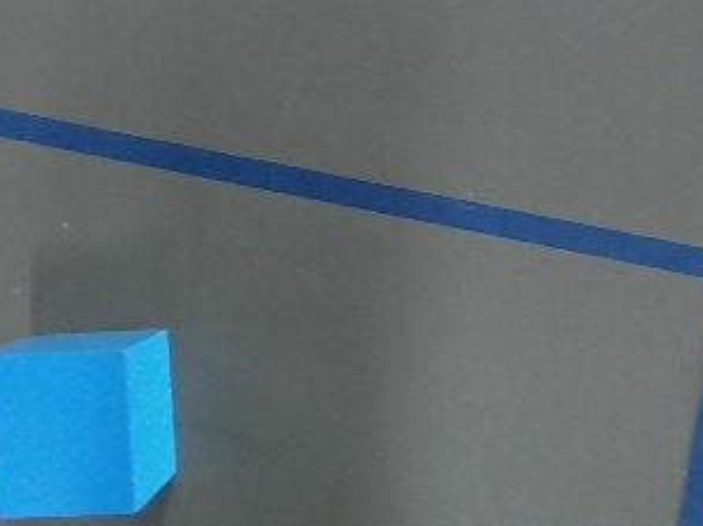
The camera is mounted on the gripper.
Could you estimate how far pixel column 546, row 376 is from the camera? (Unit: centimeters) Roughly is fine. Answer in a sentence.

The range from the camera to pixel column 546, row 376 is 37 cm.

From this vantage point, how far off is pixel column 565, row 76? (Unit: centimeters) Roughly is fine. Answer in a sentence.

Judging by eye, pixel column 565, row 76 is 37 cm from the camera.

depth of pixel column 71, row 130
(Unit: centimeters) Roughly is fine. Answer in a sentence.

Pixel column 71, row 130 is at a depth of 38 cm.

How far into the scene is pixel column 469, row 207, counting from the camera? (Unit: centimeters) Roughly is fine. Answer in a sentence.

Seen from the camera, pixel column 469, row 207 lies at a depth of 37 cm.

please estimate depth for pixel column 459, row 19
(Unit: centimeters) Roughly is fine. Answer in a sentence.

Seen from the camera, pixel column 459, row 19 lies at a depth of 37 cm.

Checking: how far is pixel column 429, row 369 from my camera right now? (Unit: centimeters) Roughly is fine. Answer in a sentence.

Along the camera's viewing axis, pixel column 429, row 369 is 38 cm out.

